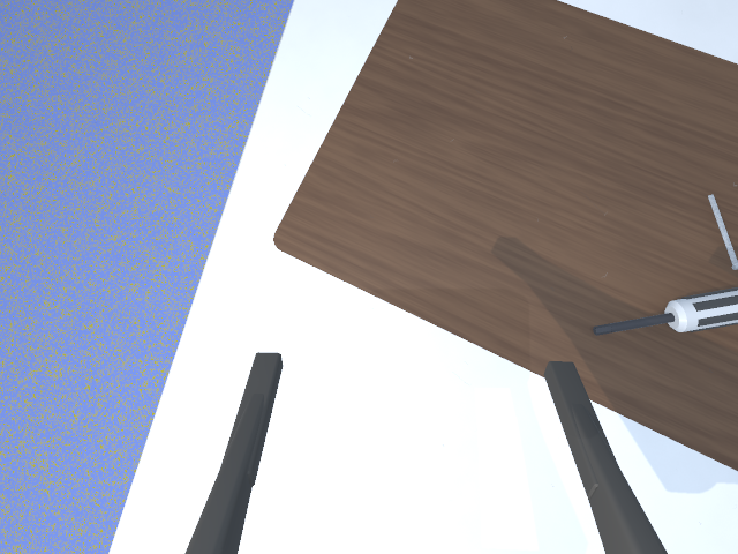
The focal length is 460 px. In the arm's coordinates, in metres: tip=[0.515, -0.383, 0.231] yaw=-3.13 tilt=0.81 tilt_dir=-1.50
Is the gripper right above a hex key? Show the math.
Hex key: pixel (723, 232)
Spot straight below the gripper: (410, 358)
Gap right in the image ≈ 0.215 m
Gap up in the image ≈ 0.093 m
Image right, in the arm's axes = (cos(yaw), sin(yaw)) = (cos(-3.13), sin(-3.13)) = (-1.000, -0.012)
Image up, in the arm's axes = (-sin(yaw), cos(yaw)) = (0.012, -1.000)
Move = gap right × image right + gap up × image up = 0.215 × (-1.000, -0.012) + 0.093 × (0.012, -1.000) = (-0.214, -0.096) m
Goal = tip + move = (0.515, -0.383) + (-0.214, -0.096) = (0.301, -0.479) m
Distance to move = √((-0.214)² + (-0.096)²) = 0.235 m
Lined up (within 0.02 m)? 0.235 ≥ 0.02, so no
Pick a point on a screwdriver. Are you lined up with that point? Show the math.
Screwdriver: pixel (687, 314)
Spot straight below the gripper: (410, 358)
Gap right in the image ≈ 0.175 m
Gap up in the image ≈ 0.033 m
Image right, in the arm's axes = (cos(yaw), sin(yaw)) = (cos(-3.13), sin(-3.13)) = (-1.000, -0.012)
Image up, in the arm's axes = (-sin(yaw), cos(yaw)) = (0.012, -1.000)
Move = gap right × image right + gap up × image up = 0.175 × (-1.000, -0.012) + 0.033 × (0.012, -1.000) = (-0.175, -0.035) m
Goal = tip + move = (0.515, -0.383) + (-0.175, -0.035) = (0.340, -0.418) m
Distance to move = √((-0.175)² + (-0.035)²) = 0.178 m
Lined up (within 0.02 m)? 0.178 ≥ 0.02, so no
